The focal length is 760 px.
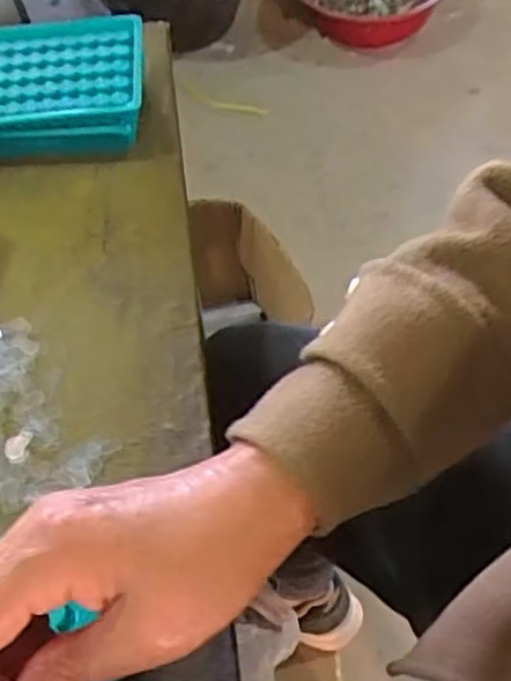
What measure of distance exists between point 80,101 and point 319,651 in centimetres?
59.9

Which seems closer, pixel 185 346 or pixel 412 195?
pixel 185 346

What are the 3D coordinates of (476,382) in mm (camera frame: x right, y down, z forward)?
(87, 17, 295)

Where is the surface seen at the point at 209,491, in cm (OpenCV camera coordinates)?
(-1.6, 5.3, 25.9)

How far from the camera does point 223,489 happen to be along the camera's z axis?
259 millimetres

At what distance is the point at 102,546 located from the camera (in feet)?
0.78

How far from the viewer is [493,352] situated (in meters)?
0.29

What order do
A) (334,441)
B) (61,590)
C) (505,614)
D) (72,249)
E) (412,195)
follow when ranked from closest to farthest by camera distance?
(61,590)
(334,441)
(505,614)
(72,249)
(412,195)

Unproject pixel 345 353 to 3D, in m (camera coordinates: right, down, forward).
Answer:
(0.034, 0.005, 0.285)

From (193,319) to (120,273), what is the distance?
5.6 centimetres

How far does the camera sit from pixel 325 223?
4.646 ft

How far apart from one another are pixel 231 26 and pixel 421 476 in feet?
5.63

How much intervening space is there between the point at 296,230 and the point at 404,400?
1.14 m

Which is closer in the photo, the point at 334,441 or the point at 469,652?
the point at 334,441

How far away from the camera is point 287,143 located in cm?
160.8

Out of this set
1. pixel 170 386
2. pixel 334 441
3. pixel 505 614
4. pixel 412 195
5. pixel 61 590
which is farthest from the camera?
pixel 412 195

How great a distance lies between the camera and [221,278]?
1.15 meters

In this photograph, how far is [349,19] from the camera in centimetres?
171.7

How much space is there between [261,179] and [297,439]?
1.32 metres

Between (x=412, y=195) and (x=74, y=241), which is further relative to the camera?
(x=412, y=195)

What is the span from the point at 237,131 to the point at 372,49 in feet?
1.27

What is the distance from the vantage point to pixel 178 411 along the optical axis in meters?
0.39

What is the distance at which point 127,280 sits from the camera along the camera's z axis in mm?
443
